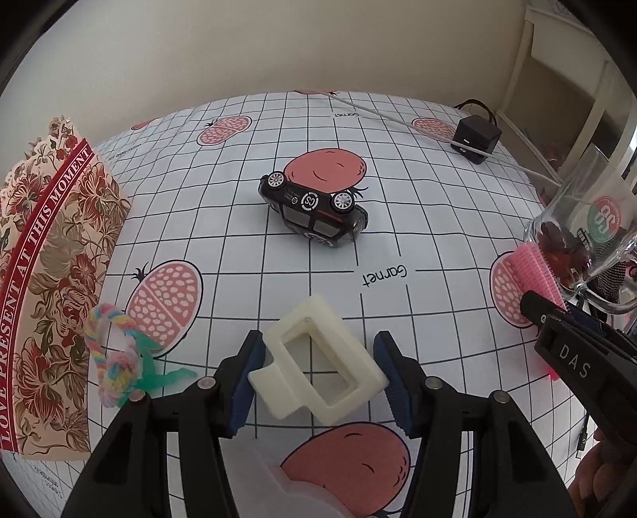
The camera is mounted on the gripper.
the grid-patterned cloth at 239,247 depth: 15.5 cm
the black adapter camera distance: 18.6 cm
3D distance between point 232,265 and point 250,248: 1.6 cm
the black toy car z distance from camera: 13.3 cm
